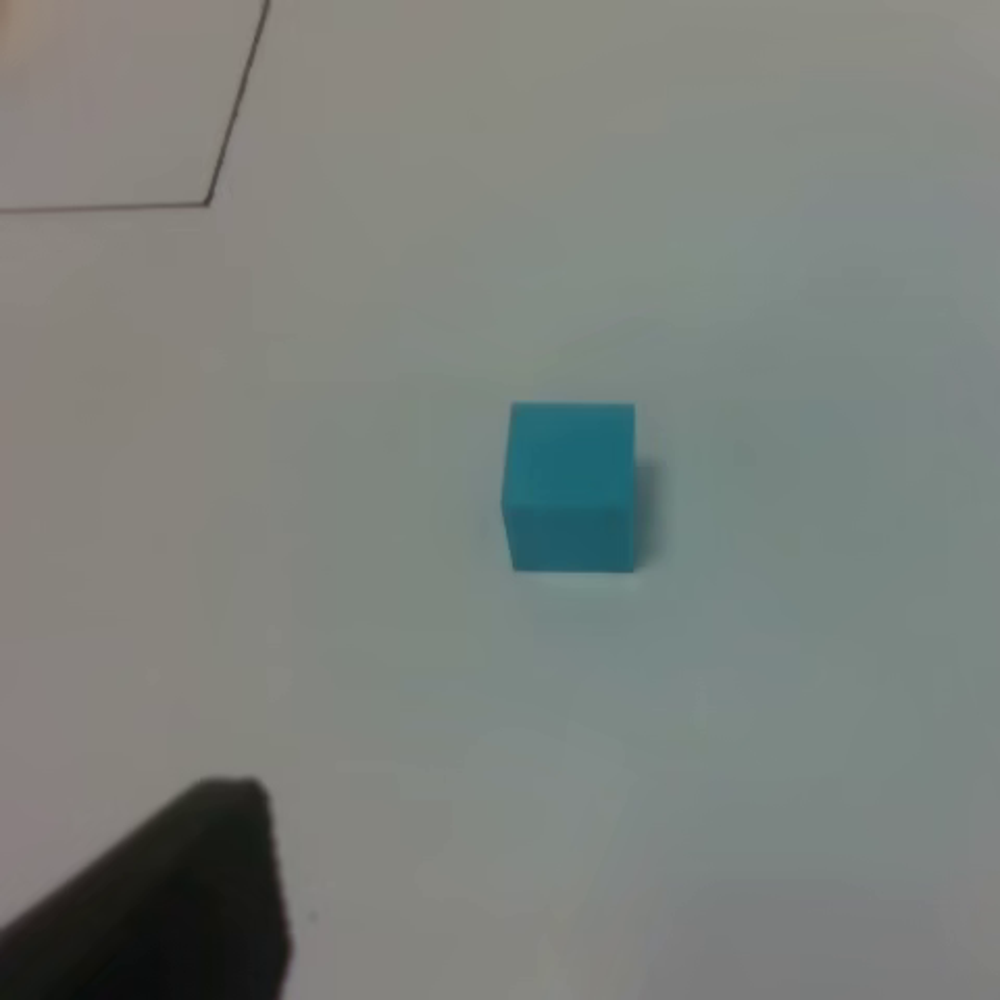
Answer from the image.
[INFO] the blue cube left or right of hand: Left
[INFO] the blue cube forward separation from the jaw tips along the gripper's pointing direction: 23.4 cm
